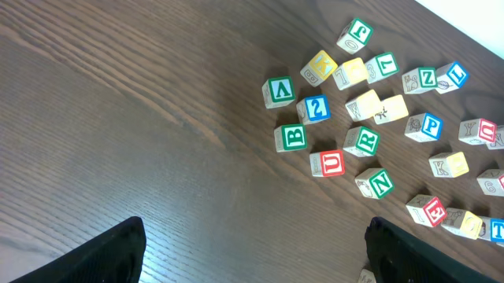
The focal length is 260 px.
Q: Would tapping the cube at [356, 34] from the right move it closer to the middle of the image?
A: yes
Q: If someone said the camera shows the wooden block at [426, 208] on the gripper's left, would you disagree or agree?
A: disagree
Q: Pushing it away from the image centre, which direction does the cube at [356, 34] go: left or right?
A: right
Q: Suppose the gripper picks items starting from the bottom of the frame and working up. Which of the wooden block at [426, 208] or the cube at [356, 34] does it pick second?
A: the cube
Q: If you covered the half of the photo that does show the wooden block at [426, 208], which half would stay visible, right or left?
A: left
